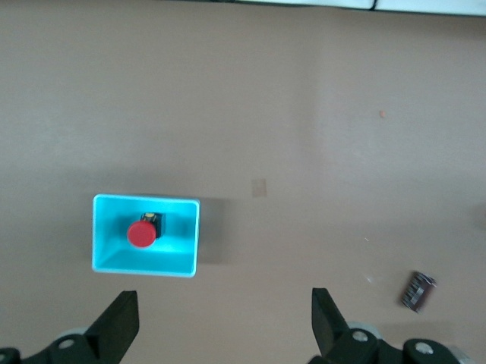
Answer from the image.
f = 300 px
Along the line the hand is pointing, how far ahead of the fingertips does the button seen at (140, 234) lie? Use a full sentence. Moving straight along its axis, the tool tip reaches the level of the button seen at (140, 234) after 23.2 centimetres.
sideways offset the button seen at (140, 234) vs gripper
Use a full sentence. The side-to-side move that centers the gripper on the button seen at (140, 234) is 13.2 centimetres to the left.
